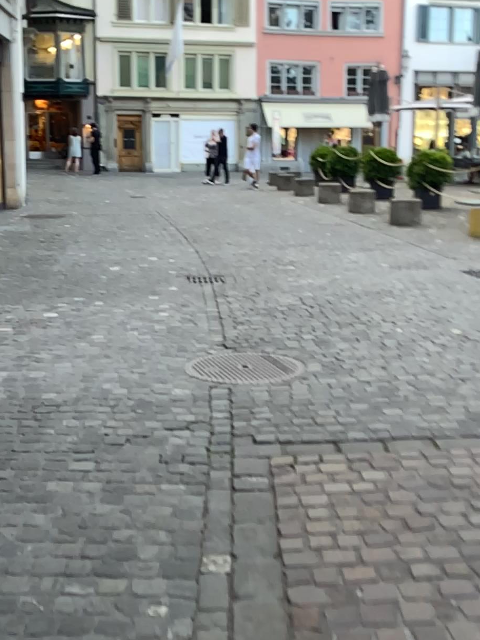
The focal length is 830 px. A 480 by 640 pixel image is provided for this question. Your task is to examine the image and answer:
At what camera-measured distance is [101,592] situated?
2.44 m

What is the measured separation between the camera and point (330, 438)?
3681mm

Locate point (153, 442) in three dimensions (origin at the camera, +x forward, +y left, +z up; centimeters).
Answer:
(365, 38, -53)

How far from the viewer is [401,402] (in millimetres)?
4149

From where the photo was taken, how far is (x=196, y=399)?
4.25m

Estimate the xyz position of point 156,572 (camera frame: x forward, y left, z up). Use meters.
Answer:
(2.56, 0.25, -0.76)

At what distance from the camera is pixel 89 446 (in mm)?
3591

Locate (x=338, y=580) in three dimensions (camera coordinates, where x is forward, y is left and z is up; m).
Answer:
(2.50, -0.29, -0.76)

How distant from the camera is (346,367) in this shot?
4765mm

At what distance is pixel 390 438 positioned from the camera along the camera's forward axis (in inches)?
144

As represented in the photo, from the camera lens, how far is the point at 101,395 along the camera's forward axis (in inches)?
169

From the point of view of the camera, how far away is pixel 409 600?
7.82ft
